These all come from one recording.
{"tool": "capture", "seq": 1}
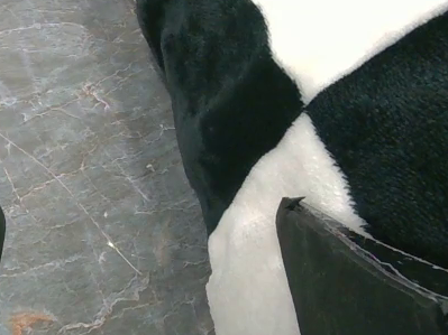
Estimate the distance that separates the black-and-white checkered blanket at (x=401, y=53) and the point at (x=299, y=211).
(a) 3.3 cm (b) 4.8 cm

b

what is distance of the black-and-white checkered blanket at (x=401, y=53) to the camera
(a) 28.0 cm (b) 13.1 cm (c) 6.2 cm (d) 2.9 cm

b

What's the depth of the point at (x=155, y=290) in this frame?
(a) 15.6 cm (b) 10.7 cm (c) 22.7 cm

c

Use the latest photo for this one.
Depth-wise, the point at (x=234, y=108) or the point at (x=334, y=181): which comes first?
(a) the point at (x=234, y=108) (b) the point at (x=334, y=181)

b

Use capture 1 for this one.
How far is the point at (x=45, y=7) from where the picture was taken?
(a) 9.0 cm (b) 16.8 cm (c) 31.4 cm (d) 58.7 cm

c

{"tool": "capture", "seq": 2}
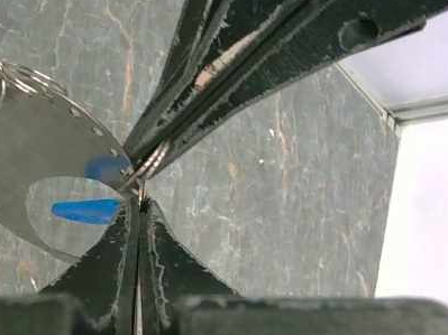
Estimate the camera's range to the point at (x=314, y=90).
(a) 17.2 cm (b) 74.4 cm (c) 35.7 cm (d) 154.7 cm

b

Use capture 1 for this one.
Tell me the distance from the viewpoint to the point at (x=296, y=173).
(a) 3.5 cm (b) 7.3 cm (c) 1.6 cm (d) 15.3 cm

d

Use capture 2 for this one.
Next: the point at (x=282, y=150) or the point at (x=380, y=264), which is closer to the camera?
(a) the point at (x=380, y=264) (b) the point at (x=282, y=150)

b

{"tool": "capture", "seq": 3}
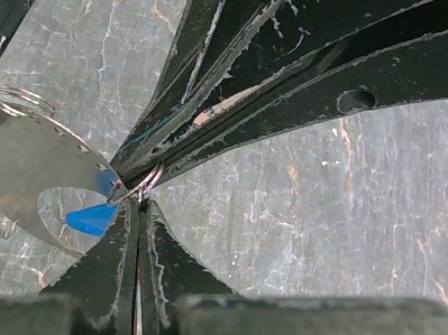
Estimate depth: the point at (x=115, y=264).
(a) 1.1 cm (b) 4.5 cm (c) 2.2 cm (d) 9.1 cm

d

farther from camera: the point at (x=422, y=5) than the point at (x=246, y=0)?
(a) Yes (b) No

b

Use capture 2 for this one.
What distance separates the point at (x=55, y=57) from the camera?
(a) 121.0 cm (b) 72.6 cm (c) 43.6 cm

c

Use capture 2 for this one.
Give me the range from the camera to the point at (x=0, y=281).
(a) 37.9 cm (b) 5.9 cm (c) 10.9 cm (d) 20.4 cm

a

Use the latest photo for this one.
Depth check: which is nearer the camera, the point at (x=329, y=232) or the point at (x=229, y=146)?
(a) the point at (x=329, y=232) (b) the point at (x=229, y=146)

b

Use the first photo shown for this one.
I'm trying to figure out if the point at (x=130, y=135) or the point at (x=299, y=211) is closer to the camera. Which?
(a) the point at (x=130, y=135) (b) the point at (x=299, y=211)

b

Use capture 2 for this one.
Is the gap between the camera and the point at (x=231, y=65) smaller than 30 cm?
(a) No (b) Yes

b

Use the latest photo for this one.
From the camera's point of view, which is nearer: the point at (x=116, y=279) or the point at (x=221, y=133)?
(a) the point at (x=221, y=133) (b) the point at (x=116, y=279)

b

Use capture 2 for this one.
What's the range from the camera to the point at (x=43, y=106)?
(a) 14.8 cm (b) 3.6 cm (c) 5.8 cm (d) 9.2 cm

a

